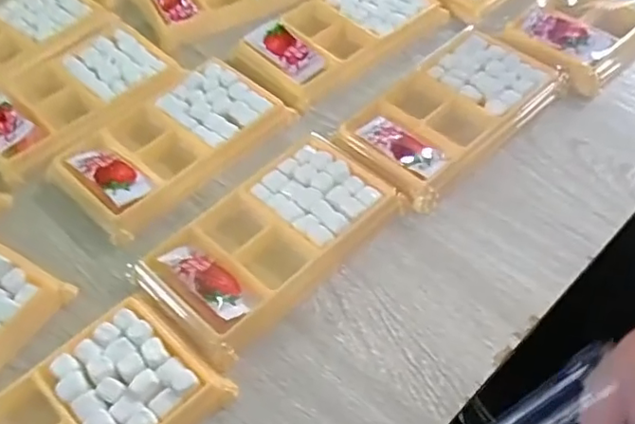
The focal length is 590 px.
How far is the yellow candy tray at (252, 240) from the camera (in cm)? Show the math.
Edge pixels: (172, 325), (352, 159)
Physical size ≈ 13.0 cm
Size in the image = √((352 − 172)² + (325 − 159)²) = 245 px
Depth = focal length × physical size / size in the image = 590 × 13.0 / 245 = 31.3 cm
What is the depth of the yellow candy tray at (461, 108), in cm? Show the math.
Edge pixels: (377, 175), (522, 51)
Physical size ≈ 11.4 cm
Size in the image = √((522 − 377)² + (175 − 51)²) = 191 px
Depth = focal length × physical size / size in the image = 590 × 11.4 / 191 = 35.2 cm
